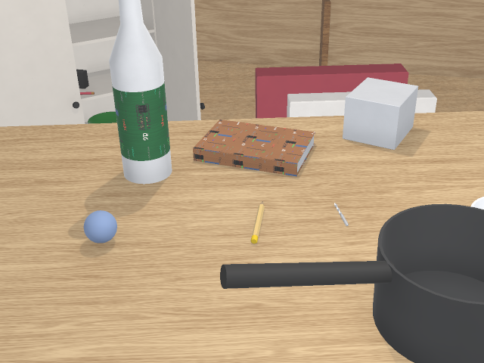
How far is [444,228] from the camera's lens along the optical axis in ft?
2.280

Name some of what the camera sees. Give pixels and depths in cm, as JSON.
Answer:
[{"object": "ball", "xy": [100, 227], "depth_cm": 76.6}, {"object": "box", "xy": [380, 113], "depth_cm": 99.3}]

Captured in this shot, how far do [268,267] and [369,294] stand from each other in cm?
19.5

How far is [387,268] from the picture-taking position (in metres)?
0.587

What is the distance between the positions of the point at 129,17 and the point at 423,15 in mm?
3330

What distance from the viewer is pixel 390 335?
61.9 cm

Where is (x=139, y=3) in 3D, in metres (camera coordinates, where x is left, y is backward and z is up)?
(0.140, -0.823, 0.243)

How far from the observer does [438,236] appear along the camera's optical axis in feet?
2.299

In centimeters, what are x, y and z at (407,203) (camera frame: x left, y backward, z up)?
(-23.9, -86.5, -3.1)

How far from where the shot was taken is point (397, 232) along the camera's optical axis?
0.678 m

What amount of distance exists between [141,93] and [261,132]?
0.816 ft

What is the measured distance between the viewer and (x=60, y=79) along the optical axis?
7.688ft

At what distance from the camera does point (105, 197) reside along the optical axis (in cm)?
89.2

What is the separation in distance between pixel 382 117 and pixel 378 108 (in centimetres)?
1.7

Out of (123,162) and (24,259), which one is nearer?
(24,259)

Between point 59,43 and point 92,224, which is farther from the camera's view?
point 59,43

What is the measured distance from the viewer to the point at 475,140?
3.403 feet

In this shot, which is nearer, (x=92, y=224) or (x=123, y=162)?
(x=92, y=224)
